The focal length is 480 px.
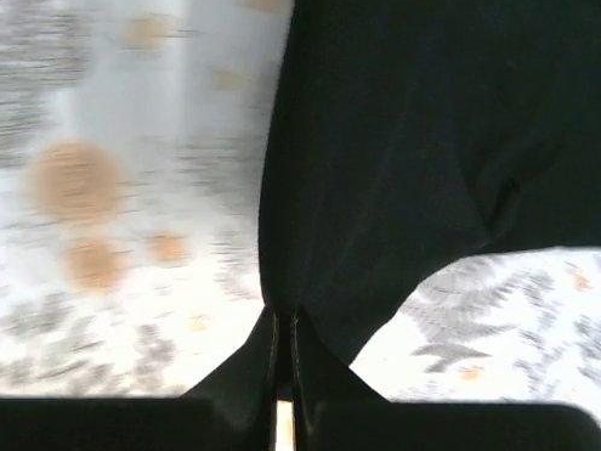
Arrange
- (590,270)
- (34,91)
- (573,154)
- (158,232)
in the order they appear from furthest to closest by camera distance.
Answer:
(590,270), (573,154), (158,232), (34,91)

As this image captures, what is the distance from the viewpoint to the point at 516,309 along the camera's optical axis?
0.318 meters

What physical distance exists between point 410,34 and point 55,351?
25.1 centimetres

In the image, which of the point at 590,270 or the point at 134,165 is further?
the point at 590,270

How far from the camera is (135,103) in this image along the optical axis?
0.229m

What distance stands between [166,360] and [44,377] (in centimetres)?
6.8

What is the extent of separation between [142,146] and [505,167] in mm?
202

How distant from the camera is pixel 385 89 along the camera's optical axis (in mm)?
239

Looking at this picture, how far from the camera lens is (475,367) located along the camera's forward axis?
32.7cm

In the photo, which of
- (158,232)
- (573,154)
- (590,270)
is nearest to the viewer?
(158,232)

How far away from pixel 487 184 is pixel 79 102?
0.222 m

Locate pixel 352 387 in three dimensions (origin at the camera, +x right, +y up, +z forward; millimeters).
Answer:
(9, -29, 84)

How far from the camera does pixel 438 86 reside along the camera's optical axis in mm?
253

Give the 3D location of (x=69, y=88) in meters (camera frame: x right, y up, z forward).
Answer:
(-0.107, 0.063, 0.221)

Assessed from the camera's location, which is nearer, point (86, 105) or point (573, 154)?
point (86, 105)

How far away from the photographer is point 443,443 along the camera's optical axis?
32 mm

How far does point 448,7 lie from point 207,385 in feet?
0.743

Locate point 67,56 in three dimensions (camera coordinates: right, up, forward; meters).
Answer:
(-0.106, 0.076, 0.217)

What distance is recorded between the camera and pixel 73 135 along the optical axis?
22.7cm

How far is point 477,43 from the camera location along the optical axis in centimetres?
25.4

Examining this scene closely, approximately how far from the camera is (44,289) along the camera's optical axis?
246mm

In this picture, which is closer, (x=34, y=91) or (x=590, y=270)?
(x=34, y=91)

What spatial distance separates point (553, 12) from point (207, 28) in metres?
0.181
